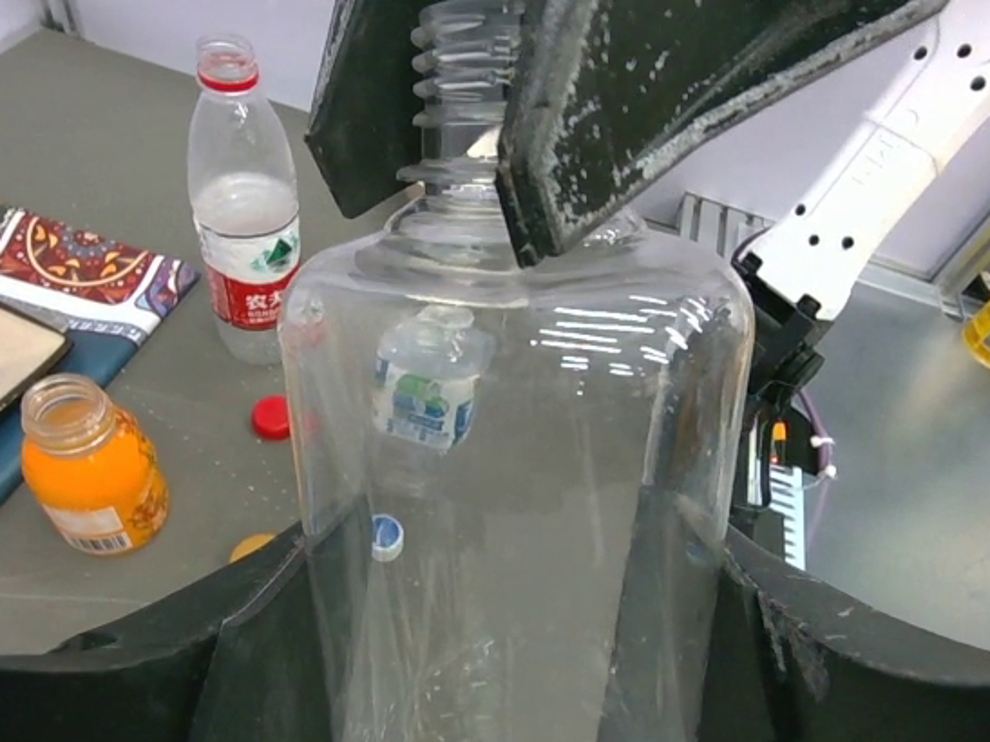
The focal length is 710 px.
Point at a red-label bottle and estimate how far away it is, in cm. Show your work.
Pixel: (245, 205)
Edges: (193, 206), (298, 195)
Apparent size = √((298 - 193)² + (206 - 195)²) = 106 px
Physical size ≈ 6.1 cm
Distance = focal length × physical size / apparent size = 710 × 6.1 / 106 = 40.9 cm
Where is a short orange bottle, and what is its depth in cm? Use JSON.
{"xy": [93, 466], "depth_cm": 36.4}
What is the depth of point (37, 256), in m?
0.54
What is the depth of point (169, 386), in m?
0.50
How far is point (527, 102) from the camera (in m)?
0.07
